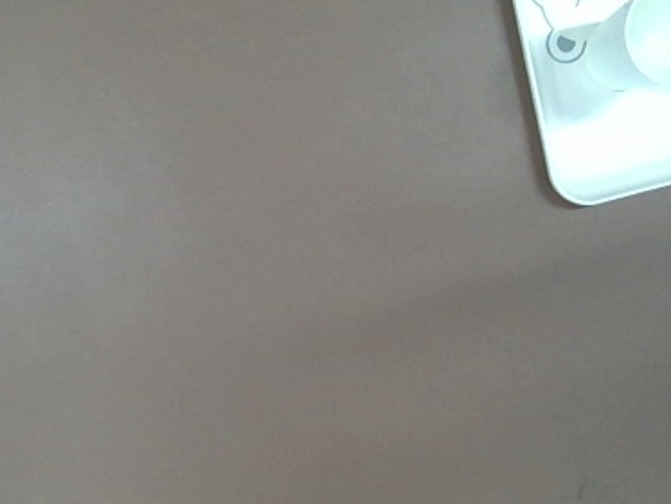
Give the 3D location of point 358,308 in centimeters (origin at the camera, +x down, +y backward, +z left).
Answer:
(4.8, -59.2, -1.8)

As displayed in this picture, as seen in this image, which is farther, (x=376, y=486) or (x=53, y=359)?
(x=376, y=486)

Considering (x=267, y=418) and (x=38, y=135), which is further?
(x=267, y=418)

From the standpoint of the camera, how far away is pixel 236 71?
567mm

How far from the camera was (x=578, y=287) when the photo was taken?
614 millimetres

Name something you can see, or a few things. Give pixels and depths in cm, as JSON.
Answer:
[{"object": "tray", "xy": [610, 150], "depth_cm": 60.7}]

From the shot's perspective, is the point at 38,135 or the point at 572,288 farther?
the point at 572,288

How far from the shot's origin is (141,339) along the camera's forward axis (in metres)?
0.571

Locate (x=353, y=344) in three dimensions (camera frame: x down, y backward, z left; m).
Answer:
(0.079, -0.594, -0.014)

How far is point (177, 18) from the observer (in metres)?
0.559

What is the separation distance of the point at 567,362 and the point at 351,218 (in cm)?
22.4

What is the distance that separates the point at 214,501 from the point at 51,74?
38.4 centimetres

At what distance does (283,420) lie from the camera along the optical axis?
591 millimetres

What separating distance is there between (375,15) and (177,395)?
1.157ft

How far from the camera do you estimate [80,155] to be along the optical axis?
55.6cm

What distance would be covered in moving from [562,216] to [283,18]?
0.925 ft

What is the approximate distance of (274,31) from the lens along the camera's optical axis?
0.569 m

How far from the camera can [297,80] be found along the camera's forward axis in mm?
574
